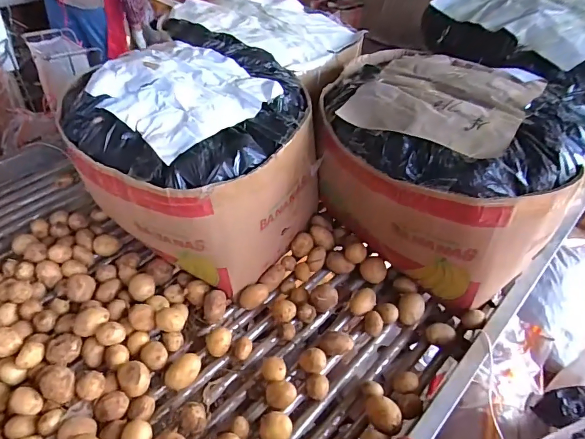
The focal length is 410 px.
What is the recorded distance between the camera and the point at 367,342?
2.182ft

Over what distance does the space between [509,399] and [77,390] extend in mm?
1040

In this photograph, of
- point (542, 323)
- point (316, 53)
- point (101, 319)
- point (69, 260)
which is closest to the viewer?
point (101, 319)

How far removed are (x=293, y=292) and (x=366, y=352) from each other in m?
0.152

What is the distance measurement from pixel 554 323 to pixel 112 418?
4.002ft

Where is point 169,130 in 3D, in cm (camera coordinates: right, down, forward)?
(-17.5, -12.7, 57.2)

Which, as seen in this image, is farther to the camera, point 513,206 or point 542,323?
point 542,323

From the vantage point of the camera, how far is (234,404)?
1.952ft

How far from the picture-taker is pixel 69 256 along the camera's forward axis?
0.707m

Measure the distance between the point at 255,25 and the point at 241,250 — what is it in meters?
0.508

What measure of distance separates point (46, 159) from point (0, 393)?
1.873ft

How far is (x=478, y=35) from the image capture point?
774 mm

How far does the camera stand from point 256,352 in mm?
646

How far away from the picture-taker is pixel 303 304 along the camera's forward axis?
0.679 meters

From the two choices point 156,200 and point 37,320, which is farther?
point 37,320

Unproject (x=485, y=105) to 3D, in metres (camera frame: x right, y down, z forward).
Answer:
(0.270, -0.161, 0.591)

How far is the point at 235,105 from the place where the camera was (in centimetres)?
61.0

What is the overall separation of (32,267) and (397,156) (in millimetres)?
623

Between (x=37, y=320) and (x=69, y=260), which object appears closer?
(x=37, y=320)

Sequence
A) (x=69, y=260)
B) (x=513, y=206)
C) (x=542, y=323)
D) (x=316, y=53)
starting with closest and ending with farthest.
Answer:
(x=513, y=206), (x=69, y=260), (x=316, y=53), (x=542, y=323)

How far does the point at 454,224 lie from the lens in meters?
0.567

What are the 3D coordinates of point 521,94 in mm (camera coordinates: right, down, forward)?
(319, -175, 590)

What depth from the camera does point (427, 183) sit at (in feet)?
1.782
